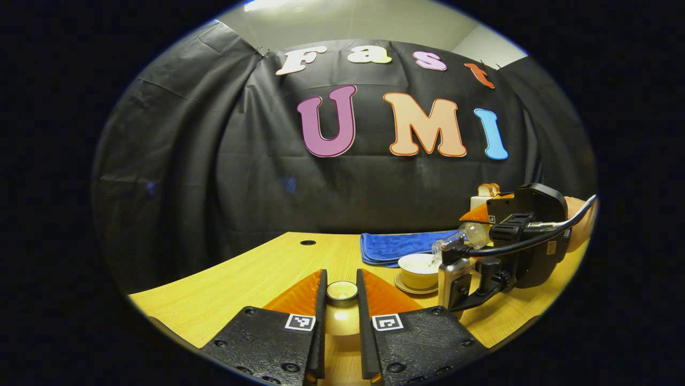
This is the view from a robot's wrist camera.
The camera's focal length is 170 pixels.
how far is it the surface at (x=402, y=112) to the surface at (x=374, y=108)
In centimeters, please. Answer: 11.5cm
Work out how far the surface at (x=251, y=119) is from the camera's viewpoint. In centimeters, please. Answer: Approximately 60.8cm.
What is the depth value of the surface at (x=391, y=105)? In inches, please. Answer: It's about 23.2in away.
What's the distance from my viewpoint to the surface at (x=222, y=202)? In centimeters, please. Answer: 56.3cm from the camera.
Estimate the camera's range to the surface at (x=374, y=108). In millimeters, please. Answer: Around 600mm.
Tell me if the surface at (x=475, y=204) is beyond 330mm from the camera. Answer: Yes.
